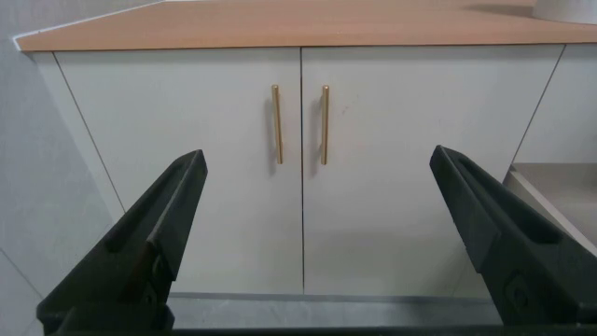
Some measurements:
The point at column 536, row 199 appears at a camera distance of 21.3 inches.
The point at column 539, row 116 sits 21.0 inches from the camera.
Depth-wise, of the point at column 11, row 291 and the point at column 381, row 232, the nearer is the point at column 11, row 291.
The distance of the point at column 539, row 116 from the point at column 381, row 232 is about 15.0 inches.
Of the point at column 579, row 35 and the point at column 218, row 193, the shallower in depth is the point at column 579, row 35.
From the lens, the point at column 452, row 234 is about 27.7 inches away.
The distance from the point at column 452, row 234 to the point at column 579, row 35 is 17.2 inches.
